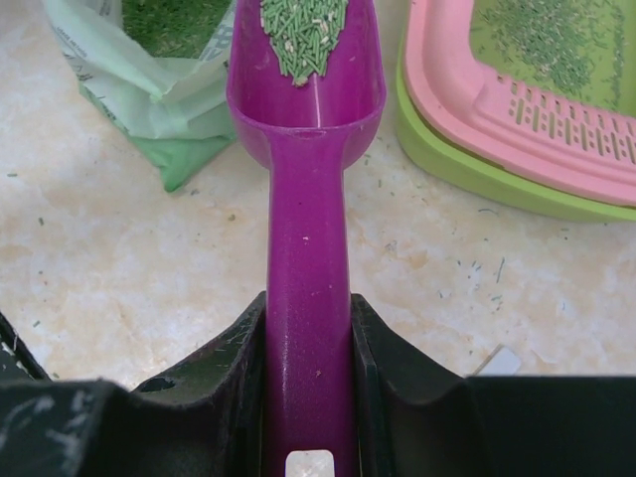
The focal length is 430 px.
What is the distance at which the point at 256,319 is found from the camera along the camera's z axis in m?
0.11

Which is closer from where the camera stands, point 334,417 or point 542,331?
point 334,417

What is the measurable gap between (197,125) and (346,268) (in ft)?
0.81

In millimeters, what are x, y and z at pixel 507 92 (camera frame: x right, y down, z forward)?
(136, -105, 306)

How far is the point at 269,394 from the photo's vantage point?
0.341ft

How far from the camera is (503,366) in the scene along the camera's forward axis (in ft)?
1.15

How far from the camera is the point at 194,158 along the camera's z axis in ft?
1.15

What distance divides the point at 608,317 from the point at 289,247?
0.38 metres

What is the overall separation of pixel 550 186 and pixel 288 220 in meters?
0.26

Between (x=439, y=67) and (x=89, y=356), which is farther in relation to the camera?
(x=89, y=356)

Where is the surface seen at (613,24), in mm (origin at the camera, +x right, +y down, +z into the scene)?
(327, -237, 465)

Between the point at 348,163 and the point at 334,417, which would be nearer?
the point at 334,417

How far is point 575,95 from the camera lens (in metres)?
0.43

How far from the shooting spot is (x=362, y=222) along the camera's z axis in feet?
1.22

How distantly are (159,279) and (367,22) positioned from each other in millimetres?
247

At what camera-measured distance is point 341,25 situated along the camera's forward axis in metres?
0.18

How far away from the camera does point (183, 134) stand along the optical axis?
1.075ft

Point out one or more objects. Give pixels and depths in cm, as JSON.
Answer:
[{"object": "litter box", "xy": [551, 159], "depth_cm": 29.9}, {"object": "purple scoop", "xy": [307, 149], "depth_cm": 13.7}, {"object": "worktop", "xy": [103, 258], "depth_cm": 33.7}]
